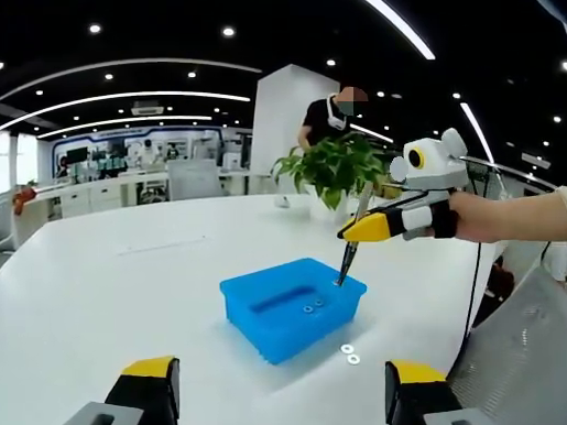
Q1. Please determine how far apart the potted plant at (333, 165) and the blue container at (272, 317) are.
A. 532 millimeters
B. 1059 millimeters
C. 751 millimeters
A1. A

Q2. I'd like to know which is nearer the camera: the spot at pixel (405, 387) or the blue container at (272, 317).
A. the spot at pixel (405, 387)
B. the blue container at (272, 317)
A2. A

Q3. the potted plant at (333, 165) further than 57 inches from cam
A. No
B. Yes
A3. A

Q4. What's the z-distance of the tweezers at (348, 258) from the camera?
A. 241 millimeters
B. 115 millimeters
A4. A

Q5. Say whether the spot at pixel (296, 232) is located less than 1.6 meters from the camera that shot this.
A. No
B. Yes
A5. B

